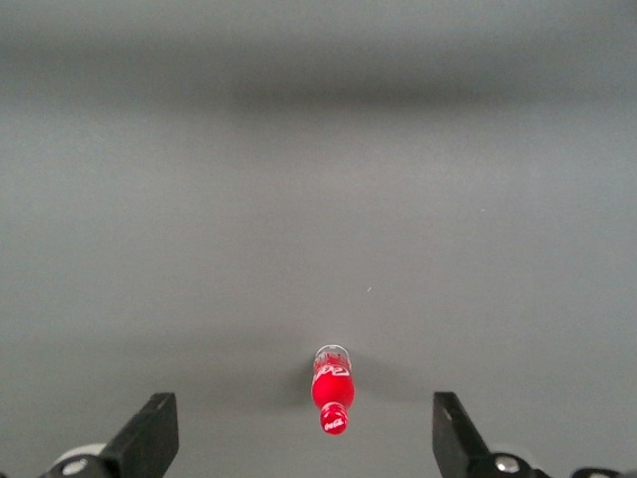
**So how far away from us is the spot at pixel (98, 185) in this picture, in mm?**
About 623 mm

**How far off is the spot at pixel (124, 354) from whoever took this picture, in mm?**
About 643 mm

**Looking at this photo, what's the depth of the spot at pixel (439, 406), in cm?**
About 13.1 cm

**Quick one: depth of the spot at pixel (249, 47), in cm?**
About 60.4 cm

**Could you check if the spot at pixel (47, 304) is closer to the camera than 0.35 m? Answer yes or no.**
No

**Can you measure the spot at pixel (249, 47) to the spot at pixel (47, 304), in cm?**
About 45.2 cm

